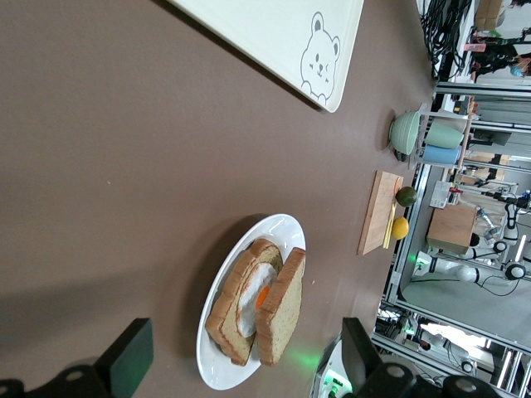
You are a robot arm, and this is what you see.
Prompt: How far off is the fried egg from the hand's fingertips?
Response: 22.3 centimeters.

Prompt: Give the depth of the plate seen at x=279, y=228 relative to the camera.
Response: 41.6 centimeters.

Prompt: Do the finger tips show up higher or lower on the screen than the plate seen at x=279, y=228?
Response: Lower.

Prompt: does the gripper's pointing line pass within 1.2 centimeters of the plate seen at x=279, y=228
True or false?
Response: False.

